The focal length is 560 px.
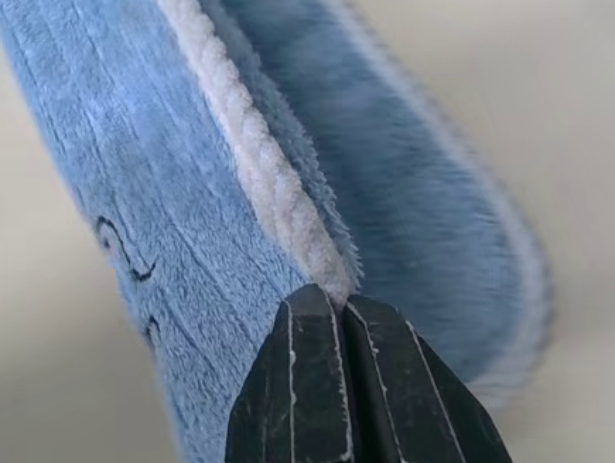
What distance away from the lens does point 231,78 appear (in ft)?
0.415

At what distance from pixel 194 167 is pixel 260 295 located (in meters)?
0.039

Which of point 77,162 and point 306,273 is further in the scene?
point 77,162

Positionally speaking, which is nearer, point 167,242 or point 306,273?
point 306,273

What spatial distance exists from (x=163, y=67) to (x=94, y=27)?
30 mm

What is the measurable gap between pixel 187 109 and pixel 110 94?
0.026 meters

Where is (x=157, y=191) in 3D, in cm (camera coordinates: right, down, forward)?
(-3.8, -1.0, 14.0)

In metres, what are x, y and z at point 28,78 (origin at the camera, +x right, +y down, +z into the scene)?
(-0.088, -0.048, 0.174)

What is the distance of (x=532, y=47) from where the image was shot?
18.4 centimetres

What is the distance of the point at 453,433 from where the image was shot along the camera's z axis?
0.063m

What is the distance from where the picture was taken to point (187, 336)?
0.124m

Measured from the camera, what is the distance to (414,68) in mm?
181

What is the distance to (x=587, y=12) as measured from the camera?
18.9cm

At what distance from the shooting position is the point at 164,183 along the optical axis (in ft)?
0.459

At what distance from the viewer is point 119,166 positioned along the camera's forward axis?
0.479 feet

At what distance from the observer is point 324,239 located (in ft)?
0.312

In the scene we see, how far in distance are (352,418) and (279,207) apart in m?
0.045

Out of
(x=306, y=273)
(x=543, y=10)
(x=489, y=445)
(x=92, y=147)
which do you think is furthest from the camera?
(x=543, y=10)

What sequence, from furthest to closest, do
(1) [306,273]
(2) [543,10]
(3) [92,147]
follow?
(2) [543,10]
(3) [92,147]
(1) [306,273]

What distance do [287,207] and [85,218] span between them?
0.083 meters

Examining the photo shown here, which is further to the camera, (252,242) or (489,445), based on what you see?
(252,242)

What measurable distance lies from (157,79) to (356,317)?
102mm

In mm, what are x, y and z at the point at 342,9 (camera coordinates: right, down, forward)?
(12, -76, 193)
